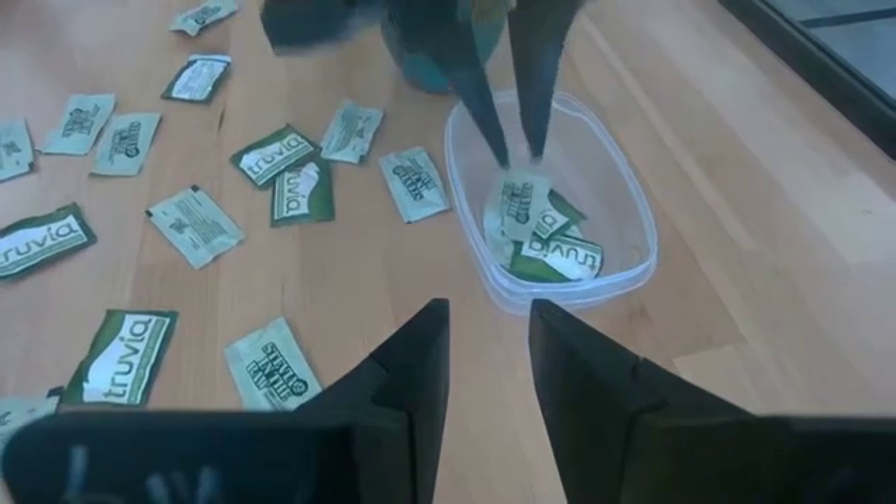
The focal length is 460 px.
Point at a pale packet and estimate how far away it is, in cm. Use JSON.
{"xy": [409, 168], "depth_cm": 31.0}
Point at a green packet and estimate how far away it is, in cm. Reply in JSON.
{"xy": [114, 378], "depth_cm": 22.4}
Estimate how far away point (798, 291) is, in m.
0.27
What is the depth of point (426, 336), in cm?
8.2
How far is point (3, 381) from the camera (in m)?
0.22
